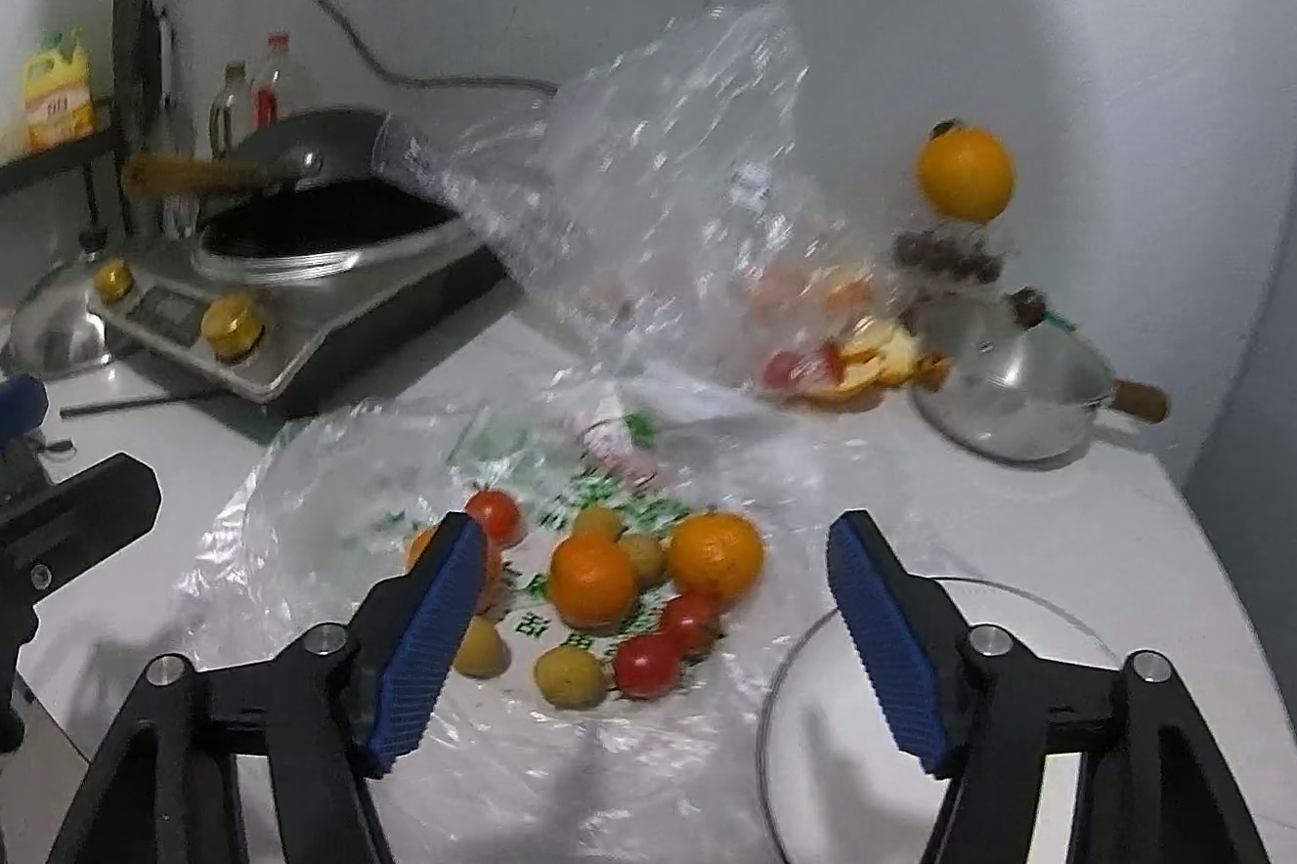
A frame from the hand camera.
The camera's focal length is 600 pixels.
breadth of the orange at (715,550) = 4.1 centimetres.
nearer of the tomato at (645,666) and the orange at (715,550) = The tomato.
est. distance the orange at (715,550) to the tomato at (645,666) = 6.0 centimetres.
